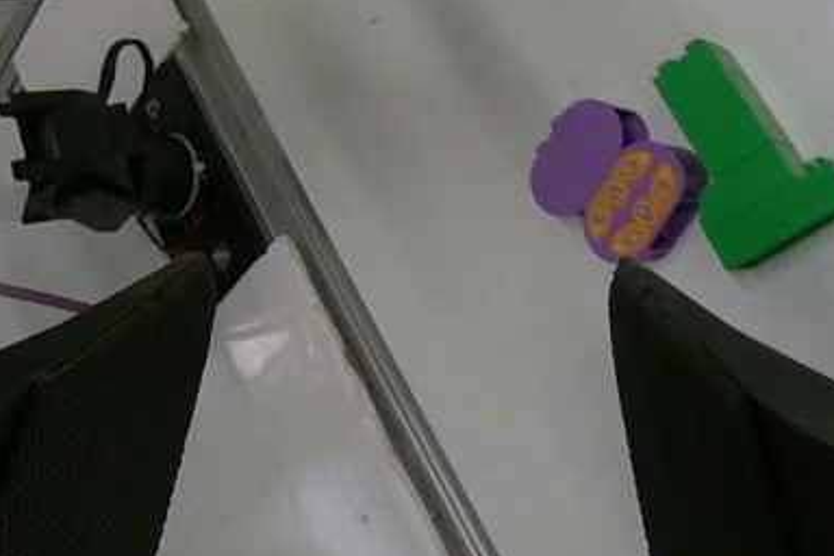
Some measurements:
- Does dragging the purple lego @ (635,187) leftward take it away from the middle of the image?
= no
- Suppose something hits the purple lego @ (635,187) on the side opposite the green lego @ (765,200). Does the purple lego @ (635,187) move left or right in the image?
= right
